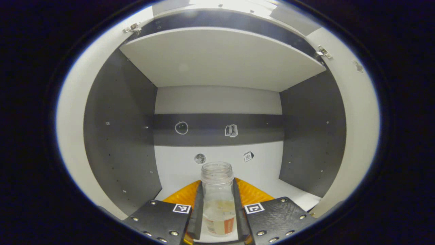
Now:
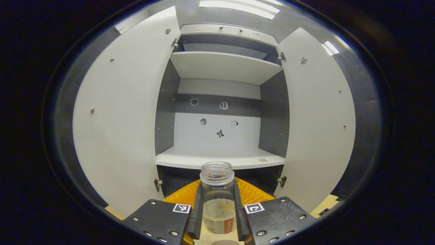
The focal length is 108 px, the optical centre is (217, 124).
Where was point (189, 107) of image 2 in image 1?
[175, 137]
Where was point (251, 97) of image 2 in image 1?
[270, 112]
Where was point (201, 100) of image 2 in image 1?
[193, 124]
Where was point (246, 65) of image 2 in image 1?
[274, 59]
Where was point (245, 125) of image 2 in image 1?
[264, 155]
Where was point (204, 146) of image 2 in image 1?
hidden
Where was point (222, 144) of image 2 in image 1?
hidden
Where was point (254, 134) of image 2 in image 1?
[275, 165]
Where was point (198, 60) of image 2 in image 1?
[179, 48]
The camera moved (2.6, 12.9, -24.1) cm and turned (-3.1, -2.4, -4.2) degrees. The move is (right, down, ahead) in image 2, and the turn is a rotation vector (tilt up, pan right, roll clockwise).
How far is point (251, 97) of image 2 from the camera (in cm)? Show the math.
In image 1: (270, 112)
Lens distortion: too large to triangulate
Estimated depth ≈ 63.4 cm
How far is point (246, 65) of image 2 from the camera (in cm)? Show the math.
In image 1: (274, 59)
Lens distortion: too large to triangulate
Estimated depth ≈ 41.4 cm
